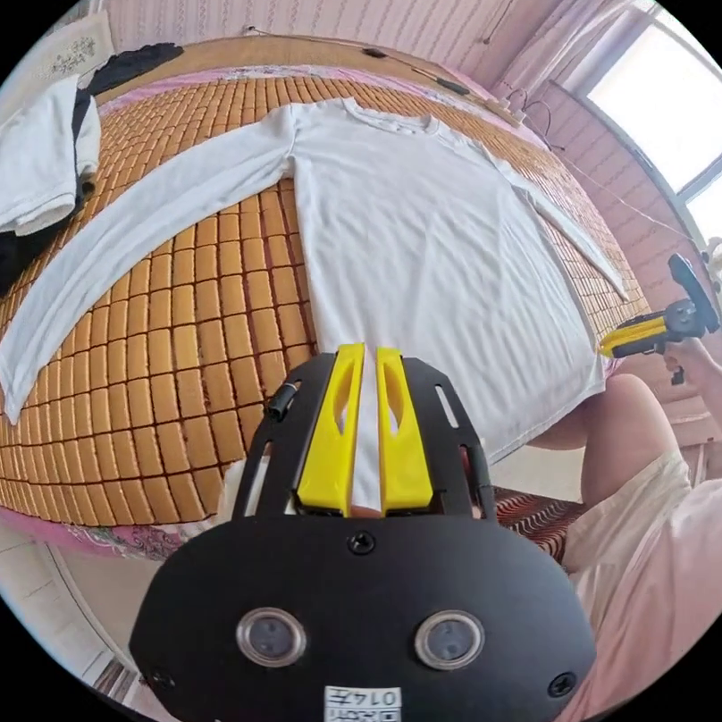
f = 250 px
Input: Find out if pixel <155, 387> is farther than 40 centimeters from the camera
a. No
b. Yes
Output: a
Input: Please report how much more distance separates the camera from pixel <533, 241> than from pixel <320, 339>.
a. 37.7 centimeters
b. 23.0 centimeters
c. 14.0 centimeters
Output: c
Input: Tell me the distance from the viewpoint to pixel <243, 239>.
a. 134.5 centimeters
b. 39.6 centimeters
c. 21.5 centimeters
d. 73.0 centimeters
Output: c
Input: Depth to pixel <551, 300>, please.
a. 31.9 centimeters
b. 63.2 centimeters
Output: a
Input: What's nearer the camera in this picture, pixel <243, 433> or pixel <478, 330>?
a. pixel <478, 330>
b. pixel <243, 433>
Output: b
